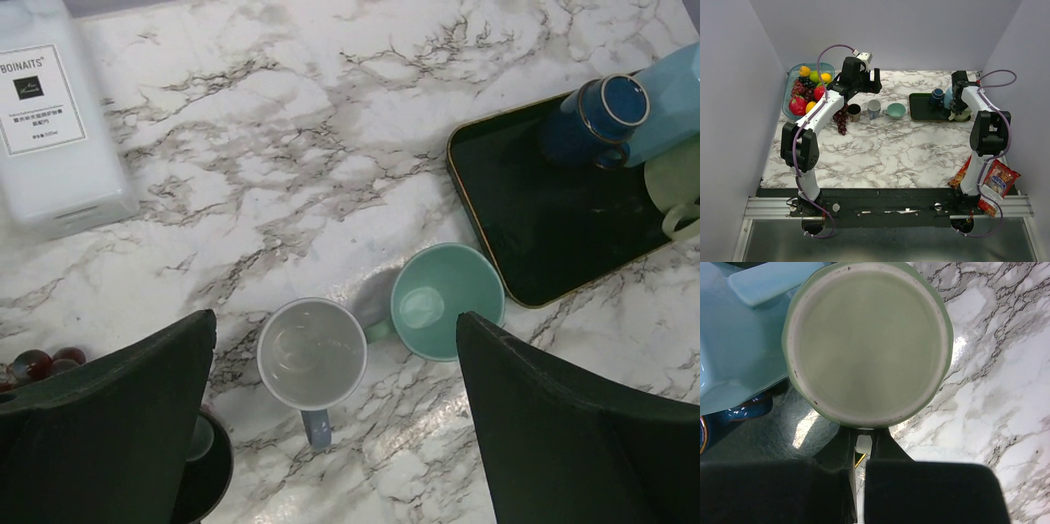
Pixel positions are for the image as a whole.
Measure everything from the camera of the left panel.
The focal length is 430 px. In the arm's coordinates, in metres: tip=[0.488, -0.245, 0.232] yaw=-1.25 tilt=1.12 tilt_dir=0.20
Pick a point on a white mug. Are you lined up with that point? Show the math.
White mug: at (311, 351)
Where the gripper would land if lowered straight down: (284, 345)
Gap right in the image ≈ 0.021 m
Gap up in the image ≈ -0.005 m
Image right, in the arm's axes = (cos(yaw), sin(yaw)) = (cos(-1.25), sin(-1.25)) = (0.315, -0.949)
Image up, in the arm's axes = (-sin(yaw), cos(yaw)) = (0.949, 0.315)
Move = gap right · image right + gap up · image up = 0.021 · (0.315, -0.949) + (-0.005) · (0.949, 0.315) = (0.002, -0.022) m
Target = tip + move = (0.488, -0.245) + (0.002, -0.022) = (0.490, -0.267) m
Distance to move = √(0.002² + (-0.022)²) = 0.022 m
Lined up (within 0.02 m)? 0.022 ≥ 0.02, so no
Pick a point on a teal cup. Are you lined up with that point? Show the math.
Teal cup: at (448, 301)
Where the gripper would land if lowered straight down: (284, 345)
Gap right in the image ≈ 0.140 m
Gap up in the image ≈ 0.040 m
Image right, in the arm's axes = (cos(yaw), sin(yaw)) = (cos(-1.25), sin(-1.25)) = (0.315, -0.949)
Image up, in the arm's axes = (-sin(yaw), cos(yaw)) = (0.949, 0.315)
Move = gap right · image right + gap up · image up = 0.140 · (0.315, -0.949) + 0.040 · (0.949, 0.315) = (0.082, -0.120) m
Target = tip + move = (0.488, -0.245) + (0.082, -0.120) = (0.570, -0.365) m
Distance to move = √(0.082² + (-0.120)²) = 0.145 m
Lined up (within 0.02 m)? 0.145 ≥ 0.02, so no
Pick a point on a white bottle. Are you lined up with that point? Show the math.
White bottle: at (55, 121)
Where the gripper would land if lowered straight down: (284, 345)
Gap right in the image ≈ -0.164 m
Gap up in the image ≈ 0.147 m
Image right, in the arm's axes = (cos(yaw), sin(yaw)) = (cos(-1.25), sin(-1.25)) = (0.315, -0.949)
Image up, in the arm's axes = (-sin(yaw), cos(yaw)) = (0.949, 0.315)
Move = gap right · image right + gap up · image up = -0.164 · (0.315, -0.949) + 0.147 · (0.949, 0.315) = (0.088, 0.202) m
Target = tip + move = (0.488, -0.245) + (0.088, 0.202) = (0.576, -0.043) m
Distance to move = √(0.088² + 0.202²) = 0.220 m
Lined up (within 0.02 m)? 0.220 ≥ 0.02, so no
